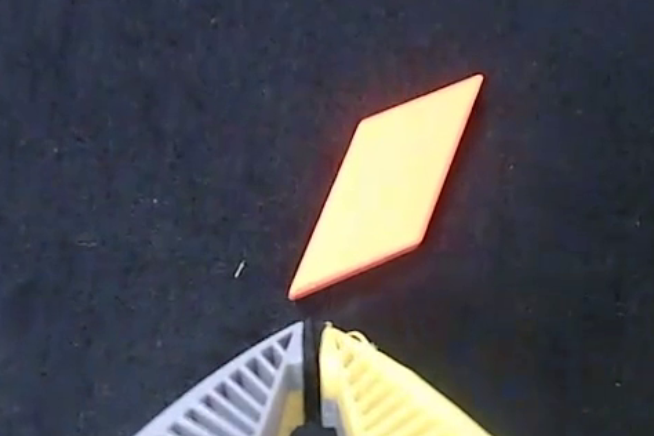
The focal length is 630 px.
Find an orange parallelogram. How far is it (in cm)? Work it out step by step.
Location: (389, 185)
Edge pixels: (340, 168), (435, 207)
Size in the image = √((435 − 340)² + (207 − 168)²) = 103 px
Real size ≈ 2.7 cm
Depth = focal length × real size ÷ size in the image = 630 × 2.7 ÷ 103 = 16.5 cm
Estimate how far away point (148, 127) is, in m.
0.167
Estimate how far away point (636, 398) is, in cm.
15.6
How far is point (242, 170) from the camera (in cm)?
16.5
